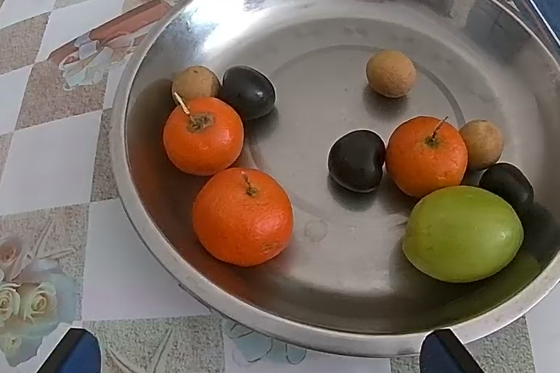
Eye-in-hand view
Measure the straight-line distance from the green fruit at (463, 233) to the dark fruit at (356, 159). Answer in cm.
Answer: Taking depth into account, the green fruit at (463, 233) and the dark fruit at (356, 159) are 5.6 centimeters apart.
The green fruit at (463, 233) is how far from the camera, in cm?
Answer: The distance from the camera to the green fruit at (463, 233) is 14.3 centimeters.
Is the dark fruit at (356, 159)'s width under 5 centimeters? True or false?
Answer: true
